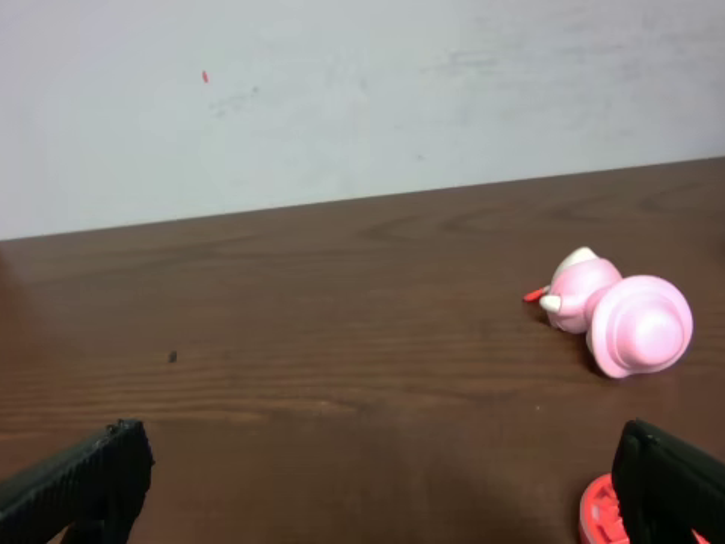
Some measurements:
If this photo were printed on thin paper, held up to a light and viewed from the back, on which side would the pink toy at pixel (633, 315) be: left or right?
Left
Which half of the photo, left or right, would you crop off to get rid of the pink toy?
Right
